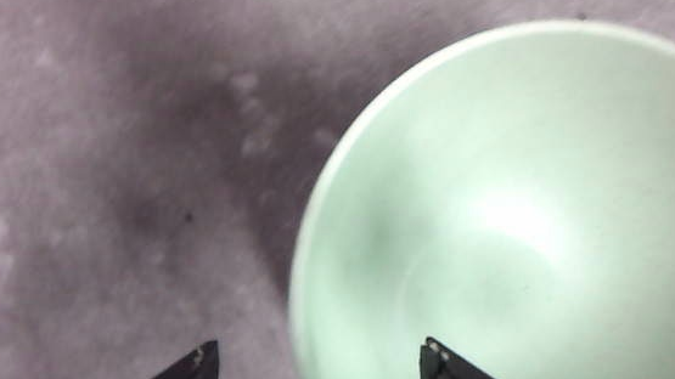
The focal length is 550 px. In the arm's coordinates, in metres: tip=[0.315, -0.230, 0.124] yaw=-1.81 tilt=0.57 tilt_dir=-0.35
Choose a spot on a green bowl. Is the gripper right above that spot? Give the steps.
Green bowl: at (504, 211)
Spot straight below the gripper: (318, 358)
Error right in the image ≈ 0.078 m
Error up in the image ≈ 0.058 m
Image right, in the arm's axes = (cos(yaw), sin(yaw)) = (cos(-1.81), sin(-1.81)) = (-0.237, -0.972)
Image up, in the arm's axes = (-sin(yaw), cos(yaw)) = (0.972, -0.237)
Move = error right × image right + error up × image up = 0.078 × (-0.237, -0.972) + 0.058 × (0.972, -0.237) = (0.038, -0.090) m
New position = tip + move = (0.315, -0.230) + (0.038, -0.090) = (0.353, -0.320) m
Length of the move = √(0.038² + (-0.090)²) = 0.098 m
Lined up (within 0.02 m)? 0.098 ≥ 0.02, so no
